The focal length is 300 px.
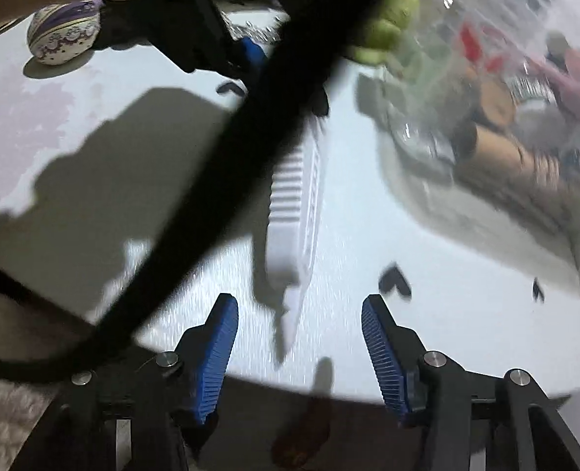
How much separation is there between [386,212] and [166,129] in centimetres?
17.3

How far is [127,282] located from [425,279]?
19.1 cm

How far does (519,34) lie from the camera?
137 mm

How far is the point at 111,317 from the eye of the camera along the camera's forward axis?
0.131m

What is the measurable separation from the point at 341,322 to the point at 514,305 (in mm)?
184

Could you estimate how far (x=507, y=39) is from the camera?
146mm

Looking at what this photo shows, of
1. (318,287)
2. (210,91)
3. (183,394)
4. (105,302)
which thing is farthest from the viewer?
(210,91)

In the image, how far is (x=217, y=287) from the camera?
0.156 meters

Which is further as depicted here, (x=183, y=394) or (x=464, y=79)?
(x=464, y=79)

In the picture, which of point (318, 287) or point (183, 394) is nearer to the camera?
point (183, 394)

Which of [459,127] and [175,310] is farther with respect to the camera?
[459,127]

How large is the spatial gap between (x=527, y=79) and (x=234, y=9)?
0.353 metres

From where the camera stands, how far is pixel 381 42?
31.1 cm

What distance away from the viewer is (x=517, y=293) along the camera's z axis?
0.225 m

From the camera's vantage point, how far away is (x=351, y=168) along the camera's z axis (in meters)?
0.228

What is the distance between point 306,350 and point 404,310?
0.072 metres

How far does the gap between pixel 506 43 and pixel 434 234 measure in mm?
169

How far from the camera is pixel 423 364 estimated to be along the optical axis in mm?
71

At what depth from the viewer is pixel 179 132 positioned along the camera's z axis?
197 millimetres

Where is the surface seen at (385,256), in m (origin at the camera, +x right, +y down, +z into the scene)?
(0.065, 0.014, 0.198)

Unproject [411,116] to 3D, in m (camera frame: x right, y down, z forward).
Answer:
(0.113, -0.111, 0.250)

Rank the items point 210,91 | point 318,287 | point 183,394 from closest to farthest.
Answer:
point 183,394 → point 318,287 → point 210,91

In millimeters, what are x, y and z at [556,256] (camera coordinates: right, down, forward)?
(348, 32, 282)
